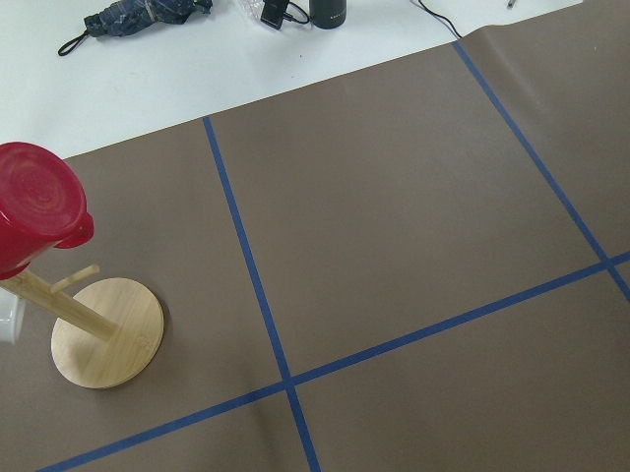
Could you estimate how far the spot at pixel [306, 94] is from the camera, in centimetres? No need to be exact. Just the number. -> 68
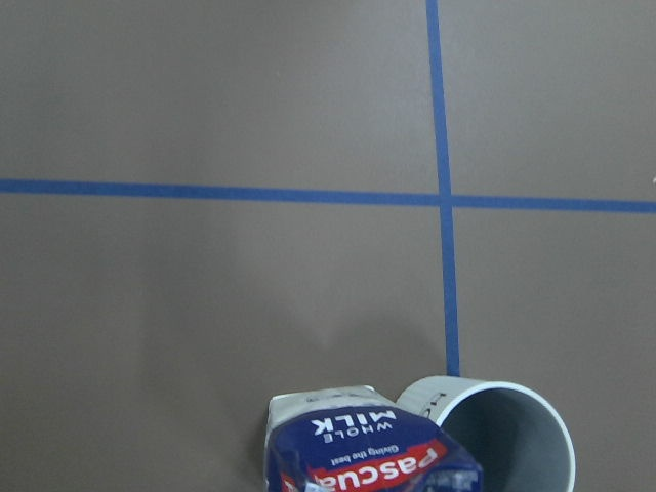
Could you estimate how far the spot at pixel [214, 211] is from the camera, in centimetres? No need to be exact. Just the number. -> 35
